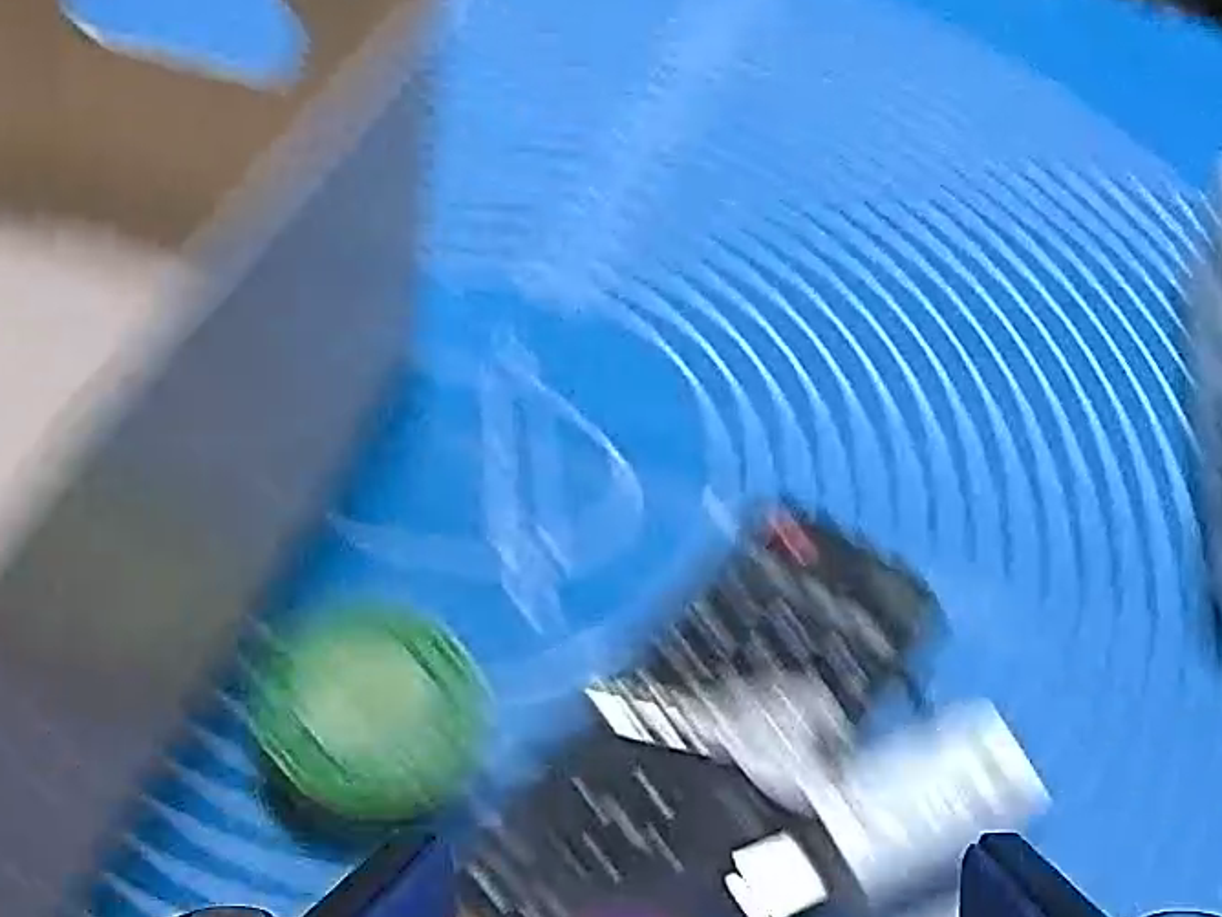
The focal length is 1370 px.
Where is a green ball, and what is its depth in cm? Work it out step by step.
Position in the image: (366, 711)
Opposite edges: (255, 761), (481, 677)
Size in pixels = sqrt((481 - 255)^2 + (761 - 677)^2) = 241 px
Real size ≈ 5.2 cm
Distance = focal length * real size / size in pixels = 1370 * 5.2 / 241 = 29.6 cm
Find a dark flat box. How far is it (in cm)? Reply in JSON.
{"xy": [738, 729], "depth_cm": 28.8}
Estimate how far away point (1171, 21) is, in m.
0.539
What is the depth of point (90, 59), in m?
0.342
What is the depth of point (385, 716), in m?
0.280
